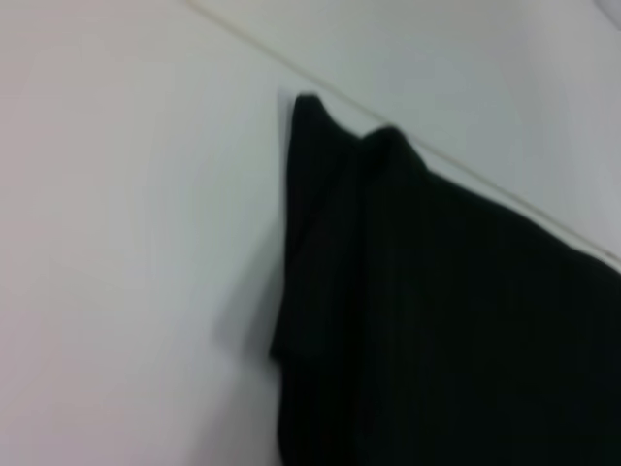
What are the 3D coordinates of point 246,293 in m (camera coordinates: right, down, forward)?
(-0.022, 0.022, 0.231)

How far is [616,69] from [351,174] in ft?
2.43

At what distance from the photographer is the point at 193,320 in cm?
21.0

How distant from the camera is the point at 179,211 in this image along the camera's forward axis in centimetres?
22.8

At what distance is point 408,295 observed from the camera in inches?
11.17

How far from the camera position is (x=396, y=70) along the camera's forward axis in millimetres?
398

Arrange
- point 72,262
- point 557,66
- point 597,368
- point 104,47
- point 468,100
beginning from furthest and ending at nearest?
1. point 557,66
2. point 468,100
3. point 597,368
4. point 104,47
5. point 72,262

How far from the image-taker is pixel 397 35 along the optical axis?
42.2cm

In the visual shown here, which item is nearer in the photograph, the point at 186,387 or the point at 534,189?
the point at 186,387

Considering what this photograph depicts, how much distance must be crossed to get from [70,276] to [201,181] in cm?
7.2

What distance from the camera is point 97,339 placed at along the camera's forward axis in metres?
0.18

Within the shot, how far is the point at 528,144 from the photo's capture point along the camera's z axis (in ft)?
1.64

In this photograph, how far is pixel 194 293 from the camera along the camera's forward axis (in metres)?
0.21

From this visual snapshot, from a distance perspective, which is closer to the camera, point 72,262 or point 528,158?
point 72,262

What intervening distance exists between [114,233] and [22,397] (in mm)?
62

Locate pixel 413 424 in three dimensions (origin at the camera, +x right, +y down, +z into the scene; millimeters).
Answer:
(46, 78, 248)

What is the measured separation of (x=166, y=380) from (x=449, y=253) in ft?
0.63

